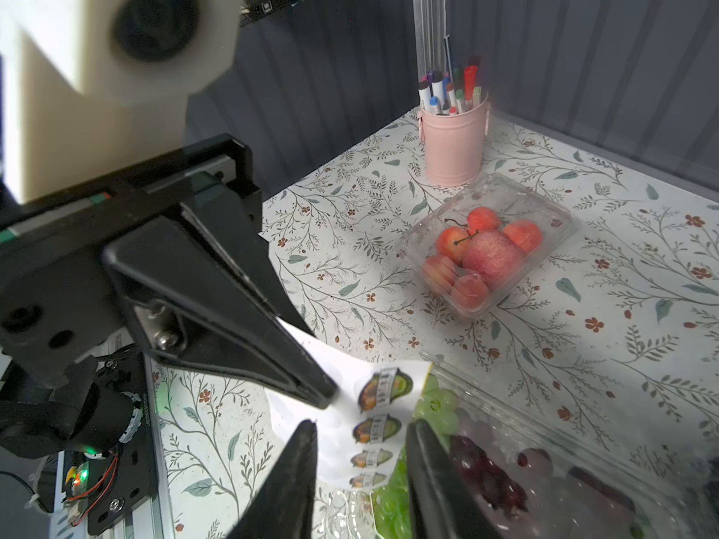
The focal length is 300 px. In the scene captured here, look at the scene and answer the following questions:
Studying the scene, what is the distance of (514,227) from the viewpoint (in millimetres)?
353

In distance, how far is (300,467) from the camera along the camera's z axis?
0.243 ft

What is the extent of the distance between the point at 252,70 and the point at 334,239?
12.46 inches

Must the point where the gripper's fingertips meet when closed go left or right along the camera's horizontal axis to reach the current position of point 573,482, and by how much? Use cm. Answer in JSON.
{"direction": "right", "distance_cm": 15.0}

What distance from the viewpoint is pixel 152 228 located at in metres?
0.096

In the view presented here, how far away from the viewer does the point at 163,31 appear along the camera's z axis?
0.061 m

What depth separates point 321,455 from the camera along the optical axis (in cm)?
12.1

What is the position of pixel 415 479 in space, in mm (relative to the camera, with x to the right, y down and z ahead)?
(15, 51, 80)

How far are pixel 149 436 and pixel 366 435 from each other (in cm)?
37.5

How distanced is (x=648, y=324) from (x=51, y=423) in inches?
23.46

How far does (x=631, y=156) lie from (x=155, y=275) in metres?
0.642

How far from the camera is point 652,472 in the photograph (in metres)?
0.250

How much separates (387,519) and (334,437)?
18.4 centimetres

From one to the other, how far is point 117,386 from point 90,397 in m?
0.076

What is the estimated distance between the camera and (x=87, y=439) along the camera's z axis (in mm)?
333

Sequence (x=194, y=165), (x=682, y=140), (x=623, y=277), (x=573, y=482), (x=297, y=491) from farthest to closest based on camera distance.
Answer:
(x=682, y=140) > (x=623, y=277) > (x=573, y=482) > (x=194, y=165) > (x=297, y=491)

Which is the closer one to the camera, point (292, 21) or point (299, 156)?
point (292, 21)

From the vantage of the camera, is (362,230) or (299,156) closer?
(362,230)

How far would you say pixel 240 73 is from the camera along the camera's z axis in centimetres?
52.0

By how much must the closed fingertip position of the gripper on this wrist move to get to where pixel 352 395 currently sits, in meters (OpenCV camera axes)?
(-0.005, -0.010, 0.006)

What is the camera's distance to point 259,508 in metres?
0.064

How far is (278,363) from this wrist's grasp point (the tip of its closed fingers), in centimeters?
3.6

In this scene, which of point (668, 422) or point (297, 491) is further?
point (668, 422)

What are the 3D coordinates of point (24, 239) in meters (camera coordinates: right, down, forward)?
(-0.090, -0.008, 0.082)

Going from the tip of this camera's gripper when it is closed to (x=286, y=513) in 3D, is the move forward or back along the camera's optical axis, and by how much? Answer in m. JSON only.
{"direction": "back", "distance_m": 0.034}

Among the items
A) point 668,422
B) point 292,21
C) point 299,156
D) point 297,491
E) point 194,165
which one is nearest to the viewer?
point 297,491

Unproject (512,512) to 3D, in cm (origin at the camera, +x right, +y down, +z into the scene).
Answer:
(10.7, 15.8, 21.0)
